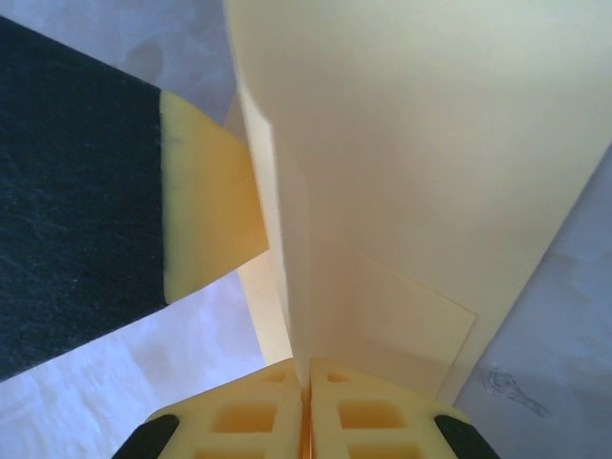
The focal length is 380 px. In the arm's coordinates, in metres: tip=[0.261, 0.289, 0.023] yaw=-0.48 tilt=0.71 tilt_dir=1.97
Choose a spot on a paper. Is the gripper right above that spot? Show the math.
Paper: at (430, 136)
Going straight down, the gripper lands at: (333, 360)
Error right in the image ≈ 0.027 m
Error up in the image ≈ 0.058 m
Image right, in the arm's axes = (cos(yaw), sin(yaw)) = (cos(-0.48), sin(-0.48)) = (0.887, -0.462)
Image up, in the arm's axes = (-sin(yaw), cos(yaw)) = (0.462, 0.887)
Move = error right * image right + error up * image up = 0.027 * (0.887, -0.462) + 0.058 * (0.462, 0.887) = (0.051, 0.039) m
Goal = tip + move = (0.261, 0.289) + (0.051, 0.039) = (0.312, 0.328) m
Distance to move = sqrt(0.051^2 + 0.039^2) = 0.064 m
Lined up (within 0.02 m)? 0.064 >= 0.02, so no
